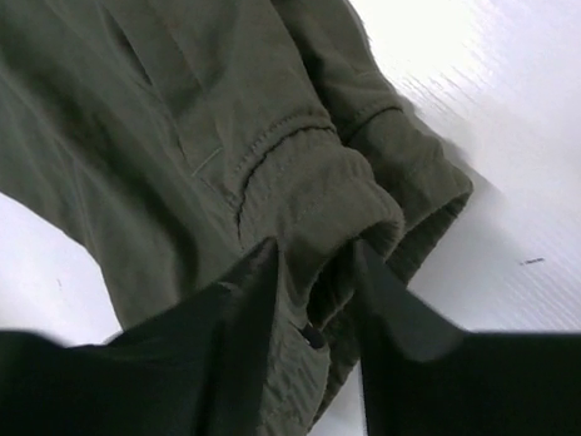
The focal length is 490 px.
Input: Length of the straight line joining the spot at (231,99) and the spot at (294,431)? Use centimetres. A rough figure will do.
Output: Approximately 15 centimetres.
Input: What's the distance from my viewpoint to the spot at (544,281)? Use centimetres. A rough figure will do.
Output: Approximately 22 centimetres.
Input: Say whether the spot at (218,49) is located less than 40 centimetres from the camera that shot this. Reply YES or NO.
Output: YES.
